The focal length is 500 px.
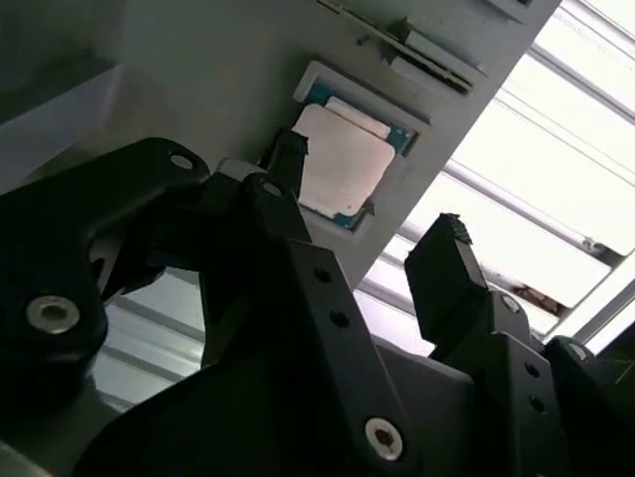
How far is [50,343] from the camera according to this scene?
0.200ft

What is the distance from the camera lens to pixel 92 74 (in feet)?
0.61

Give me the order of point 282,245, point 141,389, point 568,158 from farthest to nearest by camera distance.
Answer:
point 141,389 > point 568,158 > point 282,245

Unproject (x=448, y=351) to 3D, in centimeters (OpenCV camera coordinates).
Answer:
(3.1, 2.7, 11.7)

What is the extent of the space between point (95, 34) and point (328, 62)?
0.09 m

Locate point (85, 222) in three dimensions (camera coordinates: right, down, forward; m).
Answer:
(-0.037, -0.003, 0.081)

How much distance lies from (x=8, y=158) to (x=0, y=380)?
0.11 metres

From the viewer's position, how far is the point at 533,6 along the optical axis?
0.16m

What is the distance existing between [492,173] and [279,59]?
0.11 m

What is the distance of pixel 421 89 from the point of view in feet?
0.65

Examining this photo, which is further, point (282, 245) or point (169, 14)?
point (169, 14)

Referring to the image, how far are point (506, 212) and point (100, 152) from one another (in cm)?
19.1

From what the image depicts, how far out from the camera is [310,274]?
0.09 meters

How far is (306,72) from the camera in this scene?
0.19 meters

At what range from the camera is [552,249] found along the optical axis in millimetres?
245

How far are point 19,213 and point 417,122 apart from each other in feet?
0.51

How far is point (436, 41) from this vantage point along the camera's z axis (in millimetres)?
189

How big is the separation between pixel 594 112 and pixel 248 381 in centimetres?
20.3

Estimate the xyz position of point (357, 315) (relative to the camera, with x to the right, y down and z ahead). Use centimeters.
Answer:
(0.7, 1.3, 8.4)

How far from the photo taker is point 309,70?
188 mm

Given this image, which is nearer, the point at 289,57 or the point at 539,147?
the point at 289,57

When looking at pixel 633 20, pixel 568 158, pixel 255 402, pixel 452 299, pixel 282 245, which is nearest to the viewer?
pixel 255 402
